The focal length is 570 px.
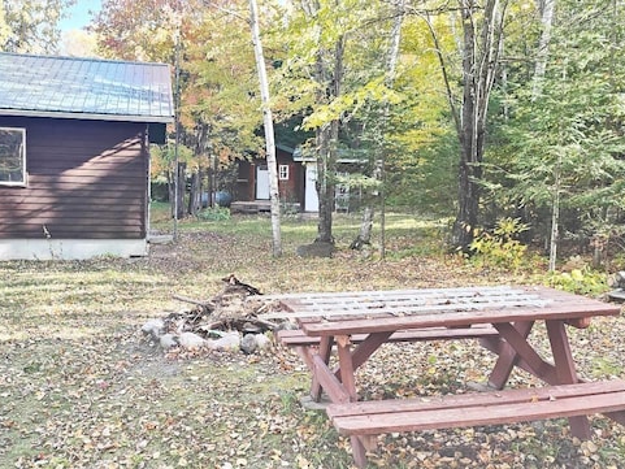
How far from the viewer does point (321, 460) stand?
3468 mm

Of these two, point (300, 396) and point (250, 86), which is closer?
point (300, 396)

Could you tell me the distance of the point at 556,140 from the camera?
8281 mm

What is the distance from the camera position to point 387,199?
12126mm

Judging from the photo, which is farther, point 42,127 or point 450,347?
point 42,127

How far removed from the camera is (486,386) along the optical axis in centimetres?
445

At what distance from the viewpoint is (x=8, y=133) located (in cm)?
1139

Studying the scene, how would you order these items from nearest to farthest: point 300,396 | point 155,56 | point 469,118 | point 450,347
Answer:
point 300,396 → point 450,347 → point 469,118 → point 155,56

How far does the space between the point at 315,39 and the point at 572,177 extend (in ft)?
16.2

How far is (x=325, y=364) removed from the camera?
3.94 meters

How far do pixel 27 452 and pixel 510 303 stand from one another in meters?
3.37

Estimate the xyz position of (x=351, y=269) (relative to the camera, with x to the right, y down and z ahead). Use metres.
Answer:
(0.74, 0.67, 10.88)

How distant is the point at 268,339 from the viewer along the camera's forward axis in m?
5.70

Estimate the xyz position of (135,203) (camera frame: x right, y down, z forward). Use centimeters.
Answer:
(-383, -68, 1205)

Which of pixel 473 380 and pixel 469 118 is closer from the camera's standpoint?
pixel 473 380

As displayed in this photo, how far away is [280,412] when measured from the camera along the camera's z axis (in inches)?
162

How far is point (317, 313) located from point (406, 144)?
357 inches

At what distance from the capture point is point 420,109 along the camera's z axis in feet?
43.9

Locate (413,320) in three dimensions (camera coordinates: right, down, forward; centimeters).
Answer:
(60, 51, 342)

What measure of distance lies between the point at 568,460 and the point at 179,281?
24.1ft

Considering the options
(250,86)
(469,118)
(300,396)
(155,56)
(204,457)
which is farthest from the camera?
(155,56)

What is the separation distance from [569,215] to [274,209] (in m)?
5.98

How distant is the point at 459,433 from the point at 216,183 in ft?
88.9
